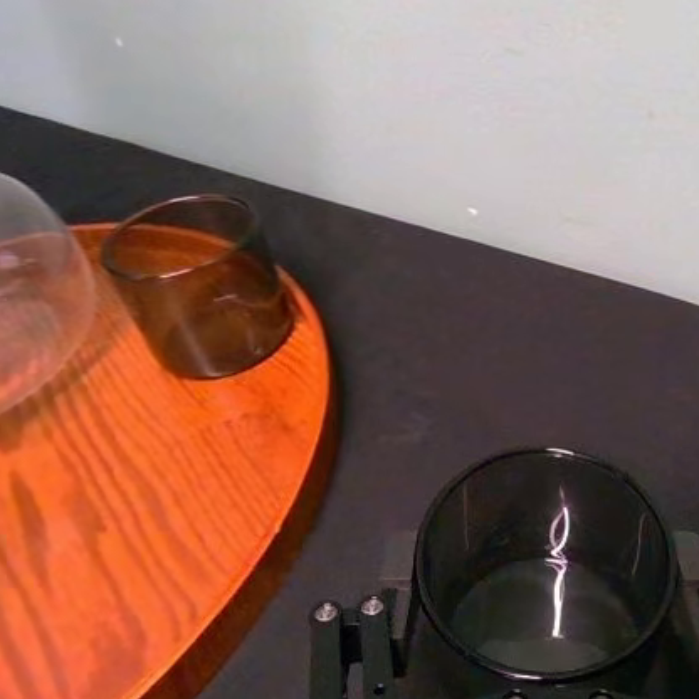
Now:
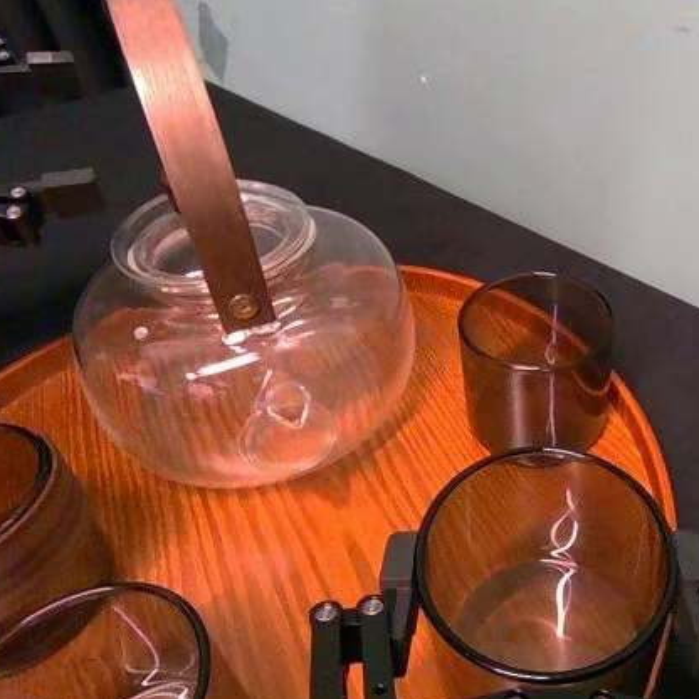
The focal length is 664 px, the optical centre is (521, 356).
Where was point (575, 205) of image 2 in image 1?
[283, 145]
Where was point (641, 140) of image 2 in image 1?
[313, 67]
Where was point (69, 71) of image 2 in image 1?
out of view
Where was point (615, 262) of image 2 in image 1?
[331, 195]
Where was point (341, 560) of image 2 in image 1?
[5, 499]
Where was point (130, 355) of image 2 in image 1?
out of view
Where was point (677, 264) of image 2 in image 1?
[379, 185]
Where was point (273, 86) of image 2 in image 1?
out of view
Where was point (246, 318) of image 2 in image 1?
out of view
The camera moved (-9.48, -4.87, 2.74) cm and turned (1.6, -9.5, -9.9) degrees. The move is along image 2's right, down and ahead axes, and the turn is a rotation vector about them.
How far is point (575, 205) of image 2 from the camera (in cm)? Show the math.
Match in image 1: (283, 145)
Lens distortion: small
Without the rotation = (283, 145) rotated by (-1.6, 9.5, 9.9) degrees = (438, 146)
Shift in x = 438 − 575 = -137 px
Pixels from centre = 438 − 521 = -83 px
Depth = (focal length × move right − pixels from centre × move ahead) / shift = (664 × (-9.48) − (-83) × 2.74) / (-137) = (-6294.72 − (-227.42)) / (-137) = -6067.3 / (-137) = 44.3 cm
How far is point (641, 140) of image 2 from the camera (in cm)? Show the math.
Match in image 1: (313, 67)
Lens distortion: small
Without the rotation = (313, 67) rotated by (-1.6, 9.5, 9.9) degrees = (478, 76)
Shift in x = 478 − 641 = -163 px
Pixels from centre = 478 − 521 = -43 px
Depth = (focal length × move right − pixels from centre × move ahead) / shift = (664 × (-9.48) − (-43) × 2.74) / (-163) = (-6294.72 − (-117.82)) / (-163) = -6176.9 / (-163) = 37.9 cm
